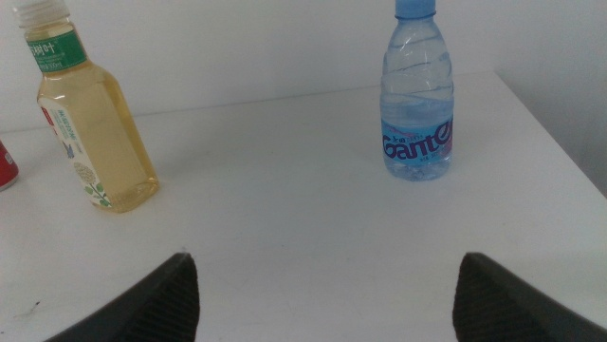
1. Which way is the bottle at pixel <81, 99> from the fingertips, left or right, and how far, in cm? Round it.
20 left
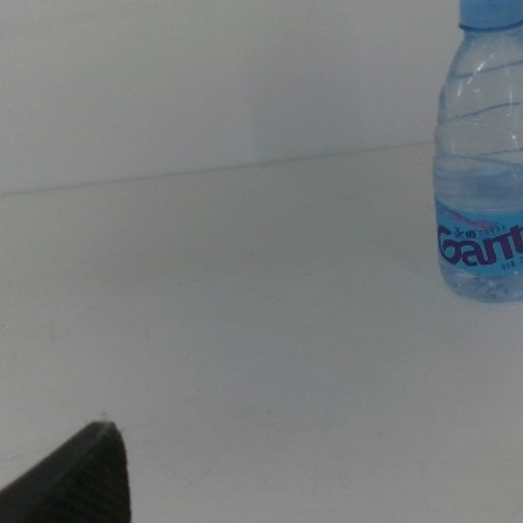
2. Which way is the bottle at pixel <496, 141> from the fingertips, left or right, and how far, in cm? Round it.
9 right
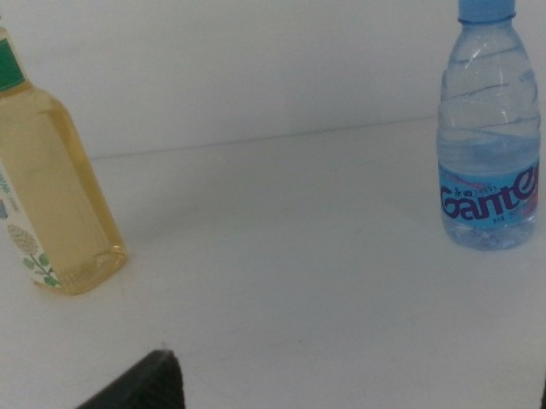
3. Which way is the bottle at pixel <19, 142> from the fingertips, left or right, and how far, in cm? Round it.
20 left
